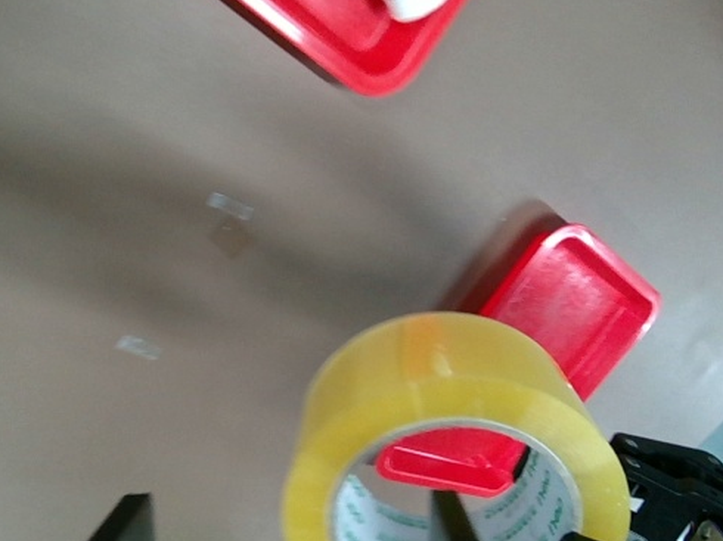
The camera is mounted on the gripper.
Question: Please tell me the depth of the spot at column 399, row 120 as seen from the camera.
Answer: around 45 cm

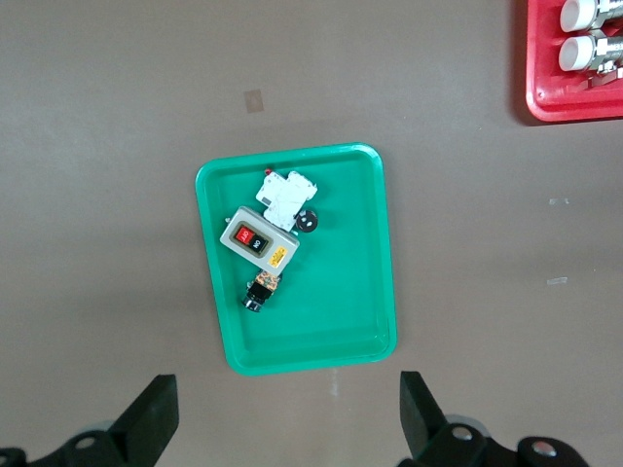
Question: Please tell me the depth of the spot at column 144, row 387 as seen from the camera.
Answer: around 62 cm

